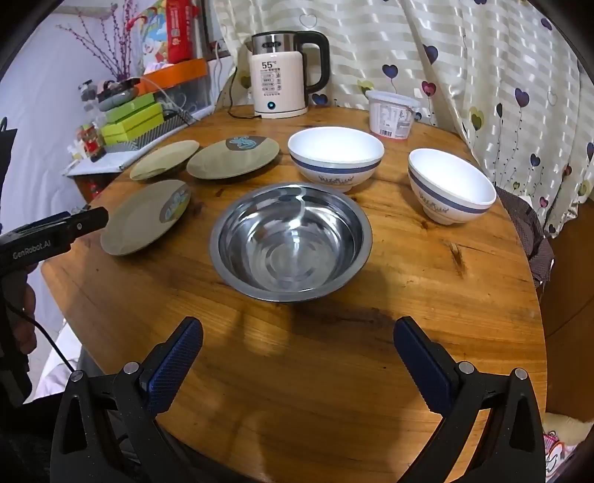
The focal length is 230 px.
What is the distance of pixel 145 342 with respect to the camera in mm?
157

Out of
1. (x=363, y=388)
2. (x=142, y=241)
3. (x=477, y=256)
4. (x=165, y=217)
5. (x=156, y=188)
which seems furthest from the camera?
(x=156, y=188)

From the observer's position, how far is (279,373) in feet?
0.468

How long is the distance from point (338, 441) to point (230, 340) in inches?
4.26

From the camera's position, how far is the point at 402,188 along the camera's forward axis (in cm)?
27.9

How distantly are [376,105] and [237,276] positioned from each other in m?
0.412

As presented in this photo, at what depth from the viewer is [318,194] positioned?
8.34 inches

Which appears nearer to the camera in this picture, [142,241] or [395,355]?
[395,355]

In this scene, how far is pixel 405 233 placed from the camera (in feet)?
0.732

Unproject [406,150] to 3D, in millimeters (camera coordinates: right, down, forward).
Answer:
(207, -192, 364)

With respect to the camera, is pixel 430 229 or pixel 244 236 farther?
pixel 430 229

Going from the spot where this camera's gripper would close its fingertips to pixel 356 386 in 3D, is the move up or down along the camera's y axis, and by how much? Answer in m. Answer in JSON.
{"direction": "down", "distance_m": 0.055}

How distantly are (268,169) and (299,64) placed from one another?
13.68 inches

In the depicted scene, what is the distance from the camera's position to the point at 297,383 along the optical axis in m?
0.137

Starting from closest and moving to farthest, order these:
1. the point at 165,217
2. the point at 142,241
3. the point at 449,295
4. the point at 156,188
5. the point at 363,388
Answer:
the point at 363,388, the point at 449,295, the point at 142,241, the point at 165,217, the point at 156,188

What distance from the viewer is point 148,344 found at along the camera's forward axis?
155 millimetres

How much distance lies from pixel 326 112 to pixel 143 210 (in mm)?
504

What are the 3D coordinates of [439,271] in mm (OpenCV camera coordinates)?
(138, 19, 189)

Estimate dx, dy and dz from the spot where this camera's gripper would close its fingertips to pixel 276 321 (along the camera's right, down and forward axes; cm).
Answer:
(-1.7, 1.7, 4.1)

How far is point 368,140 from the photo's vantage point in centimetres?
25.2

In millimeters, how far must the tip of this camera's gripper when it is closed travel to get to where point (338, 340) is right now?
49

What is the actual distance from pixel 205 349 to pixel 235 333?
2.7cm

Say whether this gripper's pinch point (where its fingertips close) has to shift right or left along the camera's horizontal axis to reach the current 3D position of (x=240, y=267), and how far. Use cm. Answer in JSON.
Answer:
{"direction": "left", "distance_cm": 4.7}

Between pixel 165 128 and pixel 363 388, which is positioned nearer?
pixel 363 388

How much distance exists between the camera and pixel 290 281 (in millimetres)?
191

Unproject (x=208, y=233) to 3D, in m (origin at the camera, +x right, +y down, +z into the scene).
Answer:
(-0.098, -0.021, 0.239)

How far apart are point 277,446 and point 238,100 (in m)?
0.902
